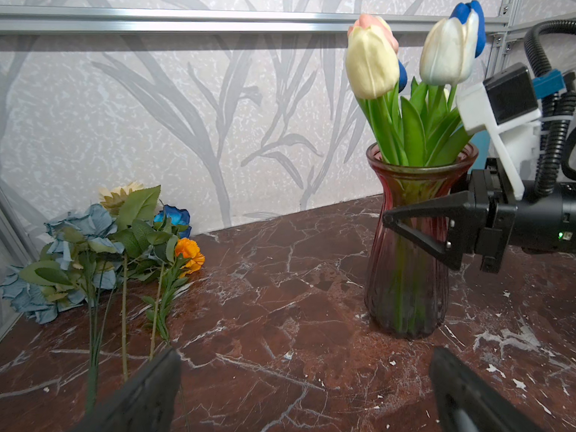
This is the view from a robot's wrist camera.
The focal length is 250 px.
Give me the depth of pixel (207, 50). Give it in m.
0.515m from the camera.
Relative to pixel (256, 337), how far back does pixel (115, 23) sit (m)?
It's 0.098m deeper.
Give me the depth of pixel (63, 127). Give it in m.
Close to 0.496m.
